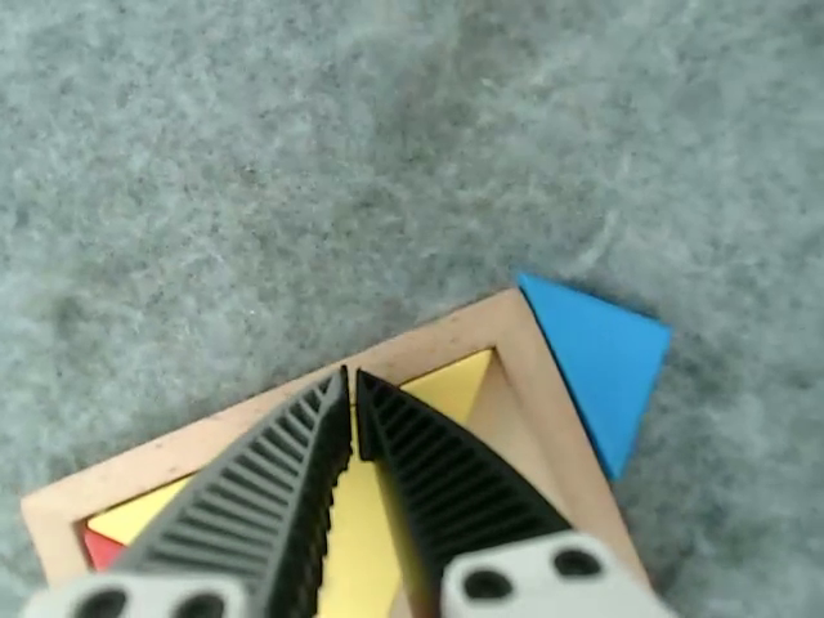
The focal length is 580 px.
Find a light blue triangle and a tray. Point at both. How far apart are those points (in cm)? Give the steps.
Light blue triangle: pixel (594, 353), depth ≈ 11.6 cm
Tray: pixel (426, 337), depth ≈ 12.0 cm
Gap in the image plane ≈ 3.3 cm
Depth gap = 12.0 - 11.6 = 0.4 cm
Distance = √(gap in the image plane² + depth gap²) = √(3.3² + 0.4²) = 3.3 cm
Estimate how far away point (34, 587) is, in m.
0.135
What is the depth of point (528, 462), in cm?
11.9
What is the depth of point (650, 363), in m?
0.114
